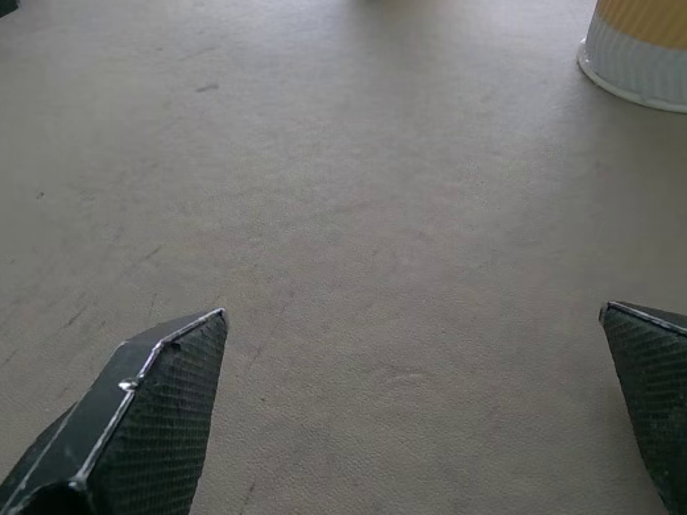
Q1. the depth at the spot at pixel <652, 119>? (in cm) Number only.
A1. 16.5

Q2. How far away from the viewer does the spot at pixel <479, 364> sit? (in cm) Number only.
A2. 10.9

Q3. Tell me the distance from the camera to the spot at pixel <302, 123>. (in cm) Number only.
A3. 18.5

Q4. Range to the spot at pixel <86, 347>? (in cm) Number only.
A4. 12.8

Q5. is the spot at pixel <265, 395> more distant from the lens than the spot at pixel <210, 175>
(yes/no)
A5. No.

Q6. How far off is the spot at pixel <253, 308> from whoever took this picture? (in cm) Number only.
A6. 12.9

